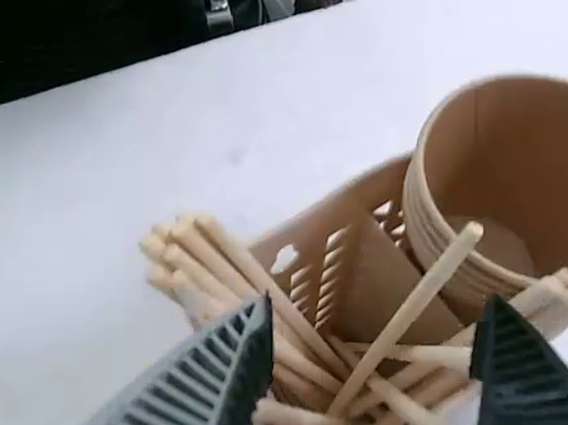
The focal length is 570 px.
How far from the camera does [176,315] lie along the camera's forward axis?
31.2 centimetres

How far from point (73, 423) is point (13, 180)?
0.146m

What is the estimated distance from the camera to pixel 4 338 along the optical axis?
0.991 feet

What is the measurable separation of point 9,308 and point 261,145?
6.66 inches

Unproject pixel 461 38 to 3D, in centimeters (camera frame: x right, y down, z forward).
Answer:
(12.6, -12.4, 39.9)

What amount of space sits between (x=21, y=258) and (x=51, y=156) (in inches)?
2.58

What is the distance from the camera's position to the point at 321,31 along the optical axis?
1.294ft

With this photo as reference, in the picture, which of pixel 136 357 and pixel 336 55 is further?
pixel 336 55

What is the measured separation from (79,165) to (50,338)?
10.4cm

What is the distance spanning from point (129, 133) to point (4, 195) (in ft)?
0.262

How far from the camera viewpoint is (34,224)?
0.329m

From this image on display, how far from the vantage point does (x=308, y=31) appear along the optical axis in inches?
15.50

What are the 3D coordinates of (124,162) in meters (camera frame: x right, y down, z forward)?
(-0.097, -0.031, 0.347)

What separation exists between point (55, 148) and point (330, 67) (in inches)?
7.26

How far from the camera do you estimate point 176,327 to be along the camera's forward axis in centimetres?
30.8

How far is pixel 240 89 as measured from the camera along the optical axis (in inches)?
14.63

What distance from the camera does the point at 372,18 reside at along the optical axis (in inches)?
15.85

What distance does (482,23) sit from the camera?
40.6 centimetres

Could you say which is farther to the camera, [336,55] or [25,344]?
[336,55]

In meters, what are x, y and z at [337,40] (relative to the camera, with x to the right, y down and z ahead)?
(0.037, -0.120, 0.392)
